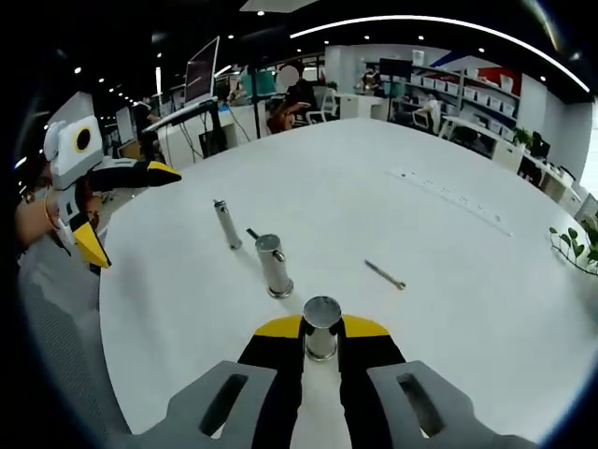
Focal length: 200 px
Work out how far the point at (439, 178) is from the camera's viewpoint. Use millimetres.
368
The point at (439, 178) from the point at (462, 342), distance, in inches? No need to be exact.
14
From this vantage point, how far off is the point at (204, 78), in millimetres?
470
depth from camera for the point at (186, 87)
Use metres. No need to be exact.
0.59
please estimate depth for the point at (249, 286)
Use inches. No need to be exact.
7
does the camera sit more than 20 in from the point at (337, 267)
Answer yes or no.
no
